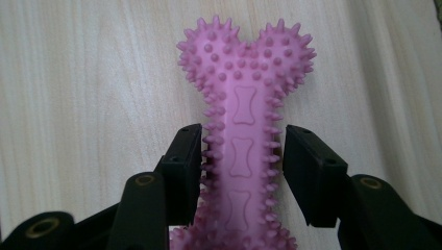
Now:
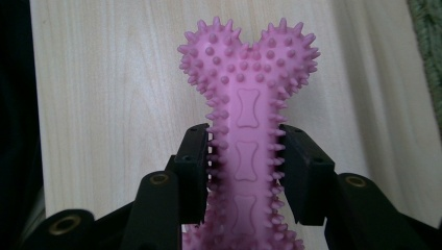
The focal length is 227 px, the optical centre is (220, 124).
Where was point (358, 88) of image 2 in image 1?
[374, 87]
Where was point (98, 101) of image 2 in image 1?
[65, 109]
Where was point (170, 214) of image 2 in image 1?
on the gripper
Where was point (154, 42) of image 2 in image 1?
[132, 35]
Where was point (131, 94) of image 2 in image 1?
[106, 99]
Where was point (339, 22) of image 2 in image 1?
[351, 10]
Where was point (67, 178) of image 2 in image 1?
[28, 205]
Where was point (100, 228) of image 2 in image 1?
on the gripper
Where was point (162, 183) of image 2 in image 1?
on the gripper
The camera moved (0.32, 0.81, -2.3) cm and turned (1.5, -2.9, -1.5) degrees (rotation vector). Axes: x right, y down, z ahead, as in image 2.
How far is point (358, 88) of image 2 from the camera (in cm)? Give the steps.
Same point in image 1: (374, 87)
Lens distortion: small
With the camera's turn undone = (374, 87) rotated by (-1.5, 2.9, 1.5) degrees = (392, 96)
Disparity in x = 392 − 358 = 34 px
Pixels from centre = 392 − 220 = 172 px
Depth = (focal length × move right − pixels from centre × move ahead) ÷ disparity = (227 × 0.32 − 172 × (-2.3)) ÷ 34 = (72.64 − (-395.6)) ÷ 34 = 468.24 ÷ 34 = 13.8 cm
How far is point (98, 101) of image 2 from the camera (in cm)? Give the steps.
Same point in image 1: (65, 109)
Lens distortion: small
With the camera's turn undone = (65, 109) rotated by (-1.5, 2.9, 1.5) degrees = (82, 112)
Disparity in x = 82 − 98 = -16 px
Pixels from centre = 82 − 220 = -138 px
Depth = (focal length × move right − pixels from centre × move ahead) ÷ disparity = (227 × 0.32 − (-138) × (-2.3)) ÷ (-16) = (72.64 − 317.4) ÷ (-16) = -244.76 ÷ (-16) = 15.3 cm
